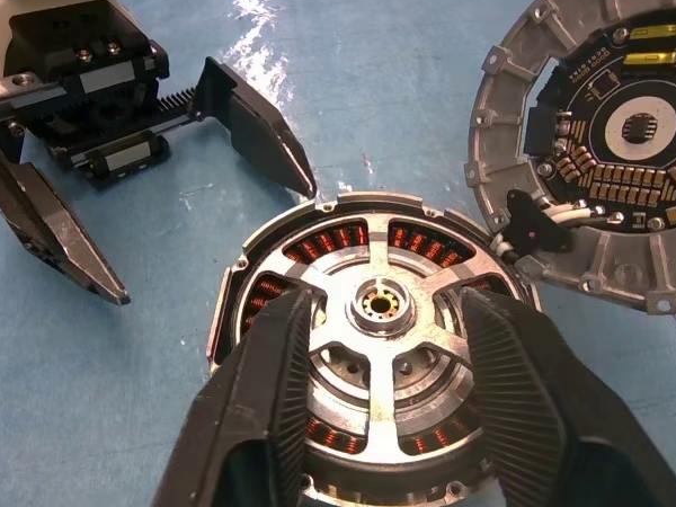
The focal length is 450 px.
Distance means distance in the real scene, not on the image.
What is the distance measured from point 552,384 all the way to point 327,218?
0.097 m

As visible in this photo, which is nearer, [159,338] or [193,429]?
[193,429]

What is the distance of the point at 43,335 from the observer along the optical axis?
0.162 meters

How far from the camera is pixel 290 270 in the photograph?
0.458 feet

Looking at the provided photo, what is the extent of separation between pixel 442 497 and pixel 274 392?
0.200 ft

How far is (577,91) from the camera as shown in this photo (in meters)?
0.126

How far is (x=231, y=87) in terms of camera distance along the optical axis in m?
0.187

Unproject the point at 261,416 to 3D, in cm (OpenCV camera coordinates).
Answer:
(-1.1, 2.3, 6.3)

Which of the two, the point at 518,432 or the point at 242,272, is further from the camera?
the point at 242,272

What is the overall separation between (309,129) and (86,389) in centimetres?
15.0

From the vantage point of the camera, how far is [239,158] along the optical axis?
21.3cm

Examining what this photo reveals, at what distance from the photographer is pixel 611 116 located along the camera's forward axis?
0.396ft

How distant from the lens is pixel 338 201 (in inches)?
6.04

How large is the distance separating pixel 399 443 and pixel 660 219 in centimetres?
8.9

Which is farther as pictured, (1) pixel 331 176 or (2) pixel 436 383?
(1) pixel 331 176

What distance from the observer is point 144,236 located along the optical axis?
0.615 ft

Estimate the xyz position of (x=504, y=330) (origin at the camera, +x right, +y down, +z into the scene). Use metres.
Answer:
(0.030, 0.014, 0.080)

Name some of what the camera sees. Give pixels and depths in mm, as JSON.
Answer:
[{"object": "spoked rotor", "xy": [377, 343], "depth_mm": 123}]
